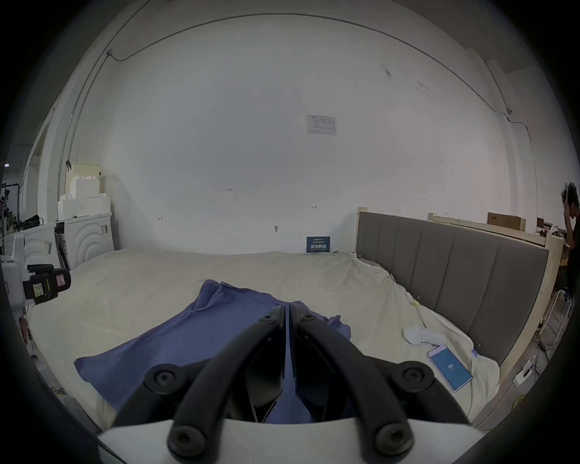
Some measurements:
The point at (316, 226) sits 48.6 in from the camera.
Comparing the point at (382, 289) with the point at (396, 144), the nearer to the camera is the point at (382, 289).
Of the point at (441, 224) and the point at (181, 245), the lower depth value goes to the point at (441, 224).
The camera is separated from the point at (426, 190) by 48.8 in.
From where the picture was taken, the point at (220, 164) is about 44.2 in away.
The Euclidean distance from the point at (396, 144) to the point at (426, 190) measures 20.3 in.
